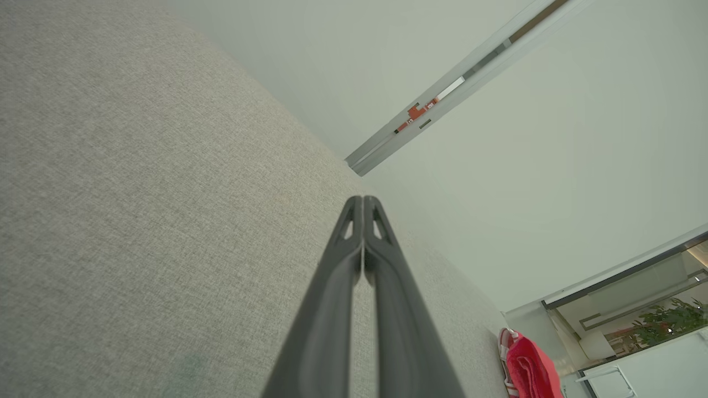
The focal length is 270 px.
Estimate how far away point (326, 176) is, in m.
0.382
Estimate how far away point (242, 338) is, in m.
0.180
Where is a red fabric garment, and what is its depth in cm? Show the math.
Pixel: (529, 364)
Edges: (511, 377), (551, 360)
Span in pixels = sqrt((551 - 511)^2 + (377 - 360)^2) = 43 px
Real span: about 7.3 cm
Depth = focal length * real span / span in pixels = 270 * 7.3 / 43 = 45.8 cm
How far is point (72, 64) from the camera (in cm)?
19.5
